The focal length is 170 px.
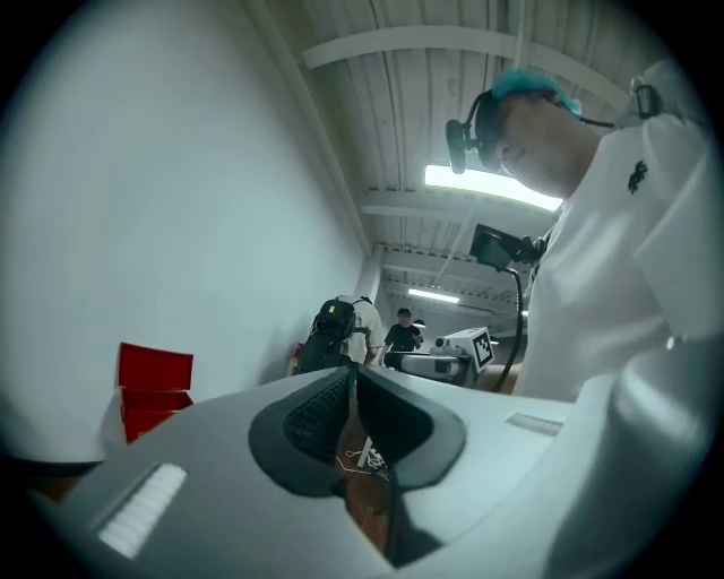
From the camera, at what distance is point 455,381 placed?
0.716 feet
